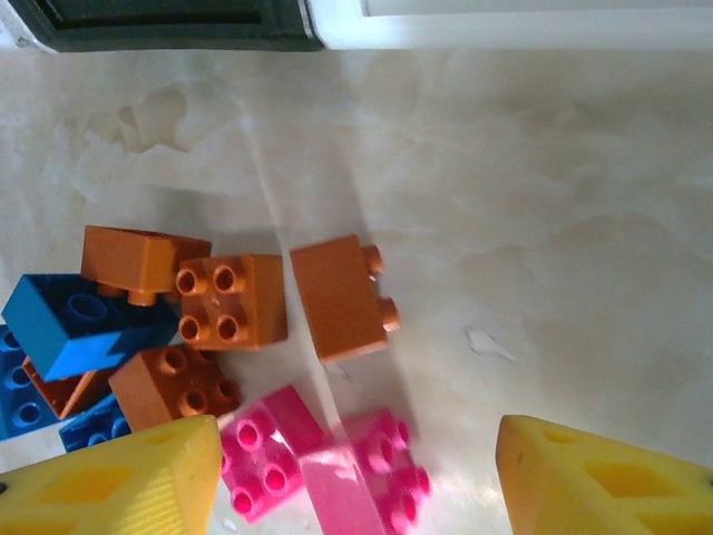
1. Please report the distance between the lens and the blue brick at (78, 323). (in centimeters) Roughly is fine. Say it as you would aloud.
Fifteen centimetres.
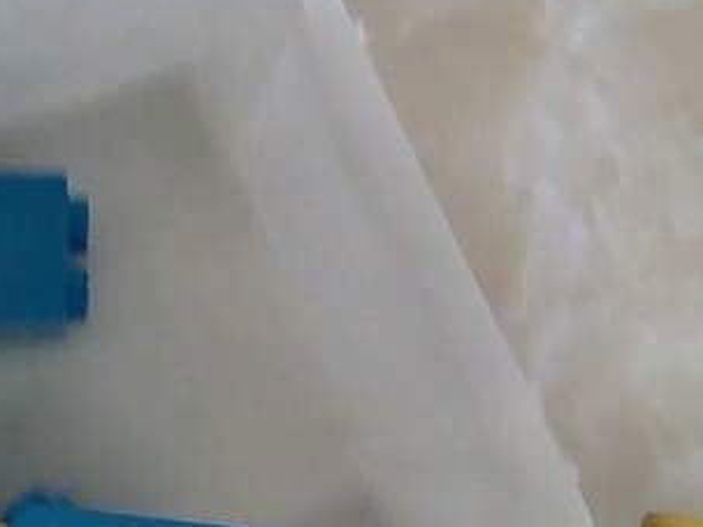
2. Please report the distance between the lens and the white bin at (370, 210). (in centimeters) Roughly is fine. Say it as you would aloud.
Seventeen centimetres.
